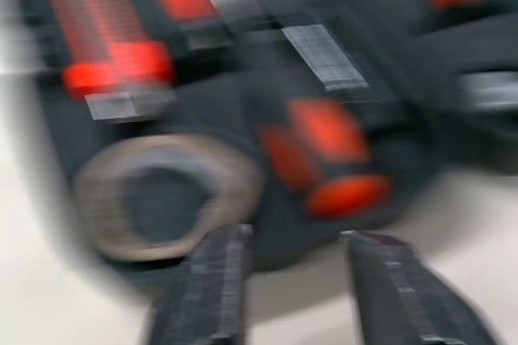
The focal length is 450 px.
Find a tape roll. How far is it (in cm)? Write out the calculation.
Pixel: (160, 201)
Edges: (77, 204), (262, 189)
Span in pixels = sqrt((262 - 77)^2 + (204 - 189)^2) = 186 px
Real span ≈ 6.3 cm
Distance from the camera = focal length * real span / span in pixels = 450 * 6.3 / 186 = 15.2 cm
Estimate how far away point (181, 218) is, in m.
0.153
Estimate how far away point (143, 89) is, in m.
0.178
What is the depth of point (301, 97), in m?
0.178
